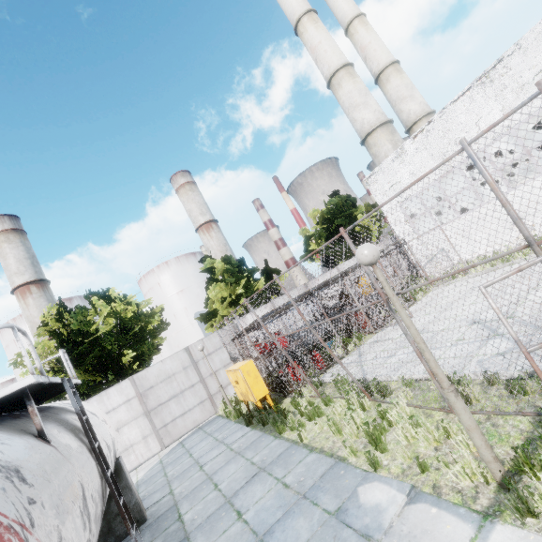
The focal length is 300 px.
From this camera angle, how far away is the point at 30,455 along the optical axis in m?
3.16

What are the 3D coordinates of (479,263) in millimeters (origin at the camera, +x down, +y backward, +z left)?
(-111, -4419, -3031)

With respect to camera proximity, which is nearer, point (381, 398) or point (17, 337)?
point (17, 337)

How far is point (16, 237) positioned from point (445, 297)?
223ft

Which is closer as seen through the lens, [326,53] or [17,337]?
[17,337]

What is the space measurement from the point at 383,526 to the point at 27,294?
64754mm

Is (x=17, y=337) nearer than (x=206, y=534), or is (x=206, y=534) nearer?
(x=17, y=337)

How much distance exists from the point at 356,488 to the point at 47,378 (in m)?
5.17

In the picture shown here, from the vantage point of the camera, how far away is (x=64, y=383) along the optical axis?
516 cm

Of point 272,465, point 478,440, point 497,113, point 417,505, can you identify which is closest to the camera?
point 478,440

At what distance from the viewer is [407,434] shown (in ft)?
18.0

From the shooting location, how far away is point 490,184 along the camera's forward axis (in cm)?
391

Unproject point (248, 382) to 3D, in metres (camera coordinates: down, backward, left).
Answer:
(3.94, -10.59, 0.83)

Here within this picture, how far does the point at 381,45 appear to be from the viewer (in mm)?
29555

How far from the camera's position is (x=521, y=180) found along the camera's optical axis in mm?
18151

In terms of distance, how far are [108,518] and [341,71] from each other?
3120cm

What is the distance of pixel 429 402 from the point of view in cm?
637

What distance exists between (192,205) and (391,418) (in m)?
69.0

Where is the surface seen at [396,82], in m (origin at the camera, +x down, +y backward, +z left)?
(-18.16, -29.12, -12.01)

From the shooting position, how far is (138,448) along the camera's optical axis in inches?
535

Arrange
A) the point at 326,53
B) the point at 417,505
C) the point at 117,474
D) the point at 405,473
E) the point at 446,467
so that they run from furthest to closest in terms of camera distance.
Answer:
the point at 326,53 → the point at 117,474 → the point at 405,473 → the point at 446,467 → the point at 417,505

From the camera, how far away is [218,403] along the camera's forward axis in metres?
15.6

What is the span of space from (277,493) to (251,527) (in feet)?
2.56
